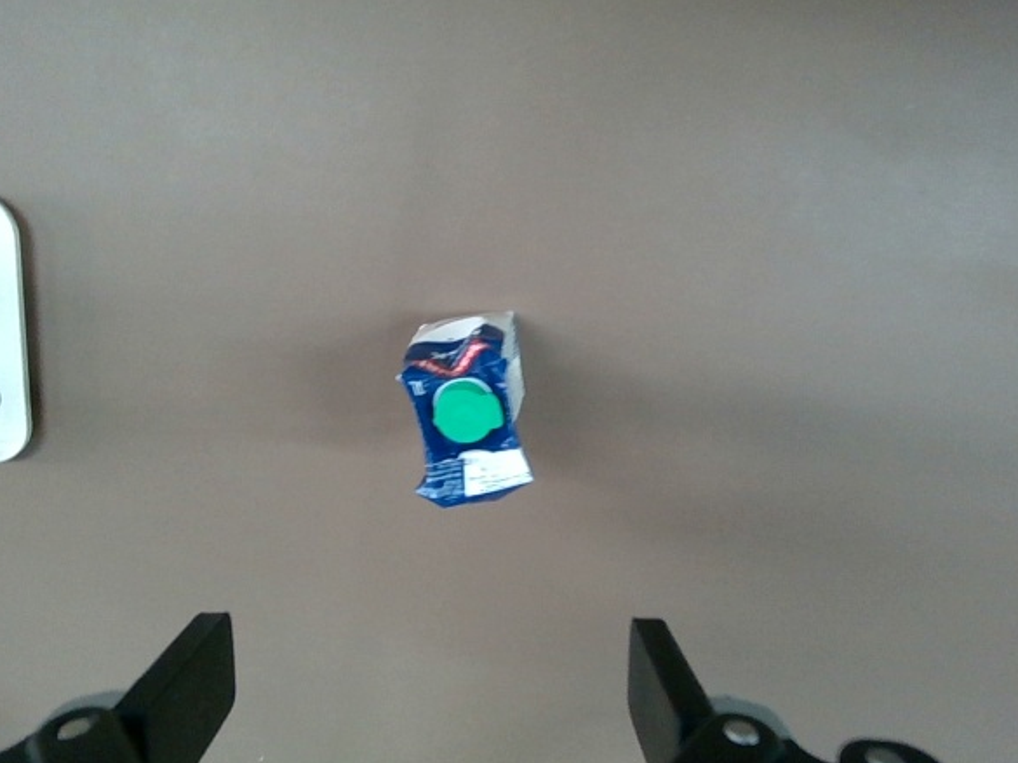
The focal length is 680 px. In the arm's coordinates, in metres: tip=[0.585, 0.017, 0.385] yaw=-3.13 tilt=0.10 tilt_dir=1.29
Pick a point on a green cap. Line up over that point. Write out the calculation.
Green cap: pixel (465, 405)
Where the gripper would land: (468, 426)
Offset right in the image ≈ -0.001 m
Offset up in the image ≈ 0.011 m
Image right, in the arm's axes = (cos(yaw), sin(yaw)) = (cos(-3.13), sin(-3.13)) = (-1.000, -0.012)
Image up, in the arm's axes = (-sin(yaw), cos(yaw)) = (0.012, -1.000)
Move = offset right × image right + offset up × image up = -0.001 × (-1.000, -0.012) + 0.011 × (0.012, -1.000) = (0.001, -0.011) m
New position = tip + move = (0.585, 0.017) + (0.001, -0.011) = (0.586, 0.006) m
Distance to move = √(0.001² + (-0.011)²) = 0.011 m
Lined up before the move (within 0.02 m)? 0.011 < 0.02, so yes
